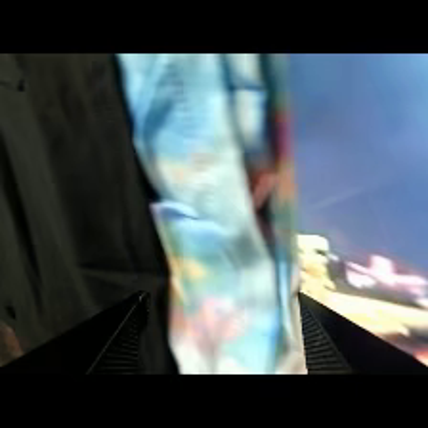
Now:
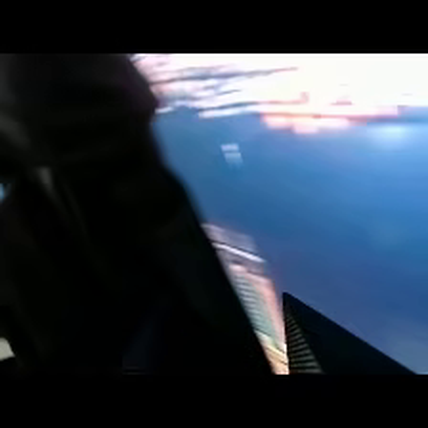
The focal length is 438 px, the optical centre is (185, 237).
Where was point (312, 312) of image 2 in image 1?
on the gripper
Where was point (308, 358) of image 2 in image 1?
on the gripper
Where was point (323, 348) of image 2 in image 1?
on the gripper
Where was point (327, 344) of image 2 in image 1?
on the gripper
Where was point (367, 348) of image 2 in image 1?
on the gripper
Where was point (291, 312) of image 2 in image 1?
on the gripper
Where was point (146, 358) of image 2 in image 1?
on the gripper
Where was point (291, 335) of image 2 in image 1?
on the gripper
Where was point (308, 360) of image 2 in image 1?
on the gripper
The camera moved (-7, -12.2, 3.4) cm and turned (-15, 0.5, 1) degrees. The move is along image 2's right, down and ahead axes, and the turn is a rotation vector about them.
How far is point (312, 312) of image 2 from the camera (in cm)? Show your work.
Same point in image 1: it moves with the camera, so can't triangulate
Estimated depth ~ 14.4 cm
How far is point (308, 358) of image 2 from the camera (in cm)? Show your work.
Same point in image 1: it moves with the camera, so can't triangulate
Estimated depth ~ 13.3 cm
